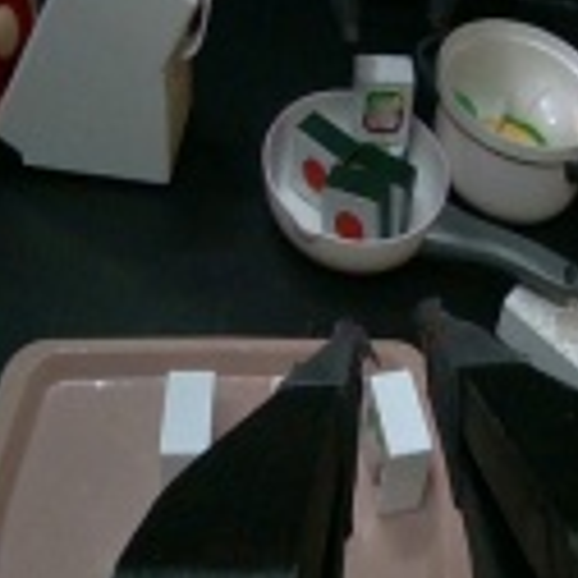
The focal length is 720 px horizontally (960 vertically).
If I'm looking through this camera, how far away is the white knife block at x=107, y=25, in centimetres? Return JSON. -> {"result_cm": 43.8}
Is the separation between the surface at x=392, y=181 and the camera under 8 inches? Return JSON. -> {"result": false}
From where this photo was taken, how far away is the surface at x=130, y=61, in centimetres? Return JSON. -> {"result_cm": 44.9}
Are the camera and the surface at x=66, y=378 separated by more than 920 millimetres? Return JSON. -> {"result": false}
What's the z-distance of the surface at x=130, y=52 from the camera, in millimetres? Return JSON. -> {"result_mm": 445}
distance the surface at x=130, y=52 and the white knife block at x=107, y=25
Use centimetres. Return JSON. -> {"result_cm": 1.7}
